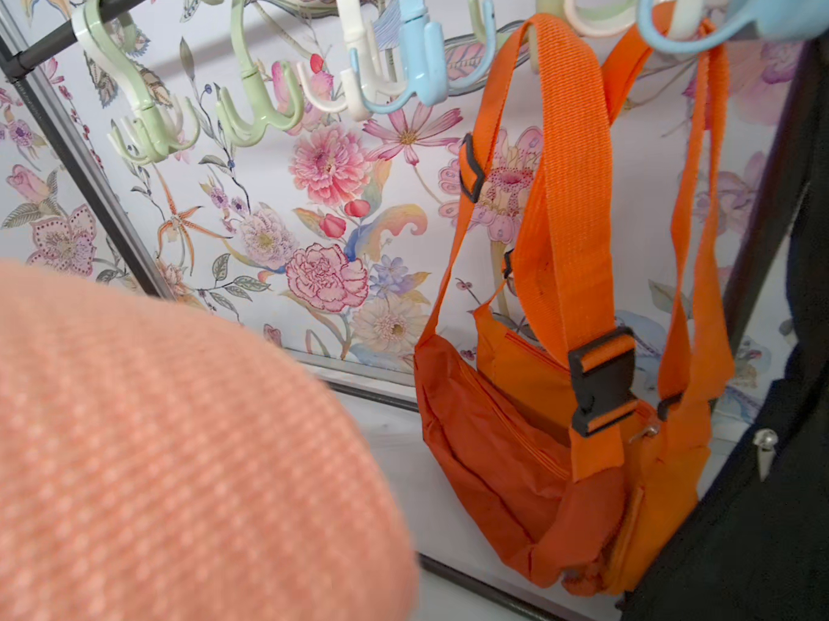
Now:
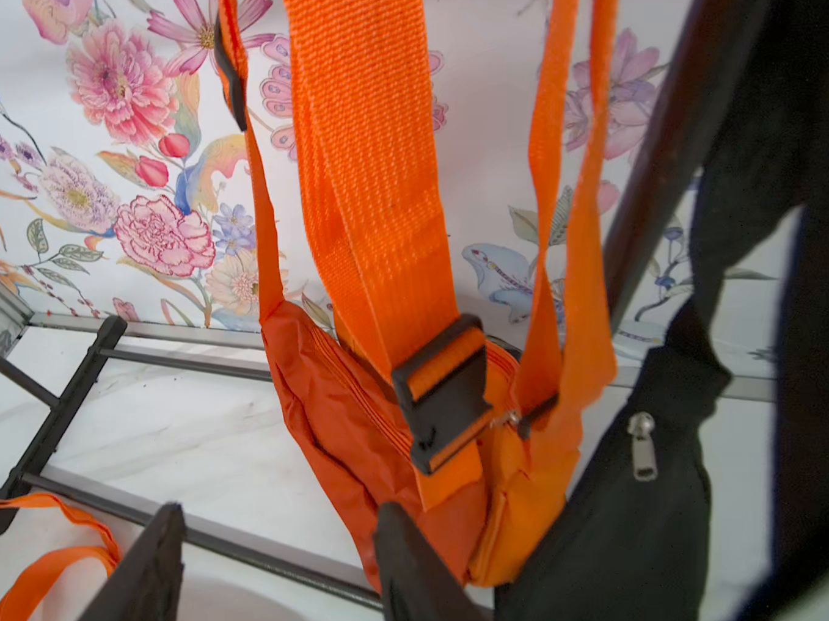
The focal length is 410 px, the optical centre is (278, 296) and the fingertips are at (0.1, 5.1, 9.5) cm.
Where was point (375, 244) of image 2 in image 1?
[568, 271]
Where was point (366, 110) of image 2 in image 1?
[575, 184]
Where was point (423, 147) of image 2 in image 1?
[603, 215]
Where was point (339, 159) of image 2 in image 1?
[555, 212]
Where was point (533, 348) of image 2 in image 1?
[668, 359]
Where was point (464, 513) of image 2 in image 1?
[605, 495]
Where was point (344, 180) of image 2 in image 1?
[556, 227]
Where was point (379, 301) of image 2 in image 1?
[566, 306]
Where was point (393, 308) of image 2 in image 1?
[574, 313]
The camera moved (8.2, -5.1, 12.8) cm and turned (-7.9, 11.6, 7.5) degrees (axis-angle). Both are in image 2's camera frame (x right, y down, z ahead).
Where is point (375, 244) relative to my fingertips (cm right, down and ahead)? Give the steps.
Same point in image 1: (568, 271)
Lens distortion: small
With the camera's turn undone = (568, 271) rotated by (7.9, -11.6, -7.5) degrees = (454, 190)
Disparity in x = 454 - 375 = 79 px
Pixels from centre = 454 - 278 = 176 px
Depth = (focal length · move right - pixels from centre · move ahead) / disparity = (410 · 8.2 - 176 · 12.8) / 79 = (3362 - 2252.8) / 79 = 1109.2 / 79 = 14.0 cm
Right of the camera = (x - centre x) · depth / focal length = (375 - 278) · 14.0 / 410 = 3.3 cm
Down from the camera = (y - centre y) · depth / focal length = (244 - 296) · 14.0 / 410 = -1.8 cm
Offset = (right, down, depth) - fingertips = (3.3, -1.8, 14.0) - (0.1, 5.1, 9.5) = (3.2, -6.9, 4.5) cm
Between the fingers? no
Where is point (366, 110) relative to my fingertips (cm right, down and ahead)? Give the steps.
Same point in image 1: (575, 184)
Lens distortion: small
With the camera's turn undone = (575, 184) rotated by (7.9, -11.6, -7.5) degrees = (456, 106)
Disparity in x = 456 - 366 = 90 px
Pixels from centre = 456 - 278 = 178 px
Depth = (focal length · move right - pixels from centre · move ahead) / disparity = (410 · 8.2 - 178 · 12.8) / 90 = (3362 - 2278.4) / 90 = 1083.6 / 90 = 12.0 cm
Right of the camera ≈ 2.6 cm
Down from the camera ≈ -5.1 cm
Offset = (right, down, depth) - fingertips = (2.6, -5.1, 12.0) - (0.1, 5.1, 9.5) = (2.5, -10.2, 2.5) cm
Between the fingers? no
